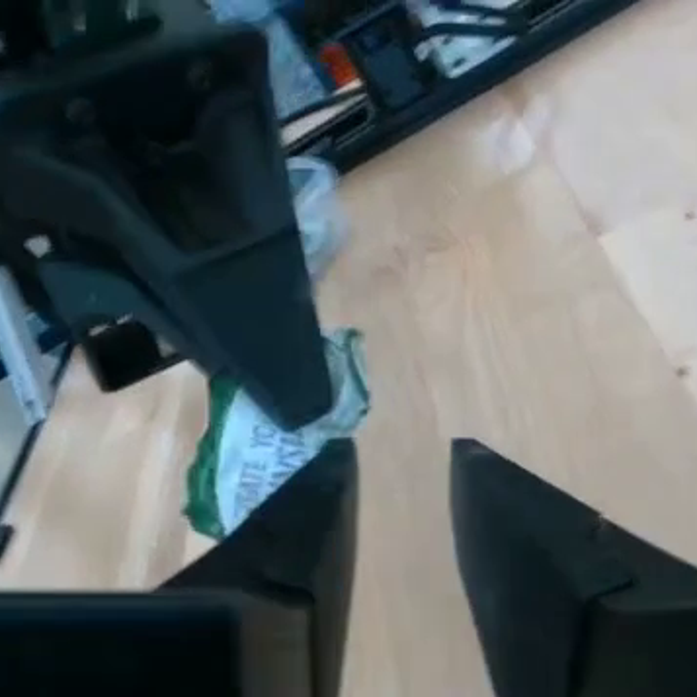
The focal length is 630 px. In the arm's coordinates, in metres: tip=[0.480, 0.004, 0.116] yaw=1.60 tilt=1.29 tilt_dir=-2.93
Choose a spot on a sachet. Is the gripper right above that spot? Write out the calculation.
Sachet: pixel (268, 448)
Going straight down, the gripper lands: below the image
Offset right in the image ~ -0.023 m
Offset up in the image ~ 0.008 m
Image right, in the arm's axes = (cos(yaw), sin(yaw)) = (cos(1.60), sin(1.60)) = (-0.029, 1.000)
Image up, in the arm's axes = (-sin(yaw), cos(yaw)) = (-1.000, -0.029)
Move = offset right * image right + offset up * image up = -0.023 * (-0.029, 1.000) + 0.008 * (-1.000, -0.029) = (-0.007, -0.023) m
Goal = tip + move = (0.480, 0.004) + (-0.007, -0.023) = (0.473, -0.019) m
Distance to move = sqrt((-0.007)**2 + (-0.023)**2) = 0.024 m
Lined up (within 0.02 m)? 0.024 >= 0.02, so no
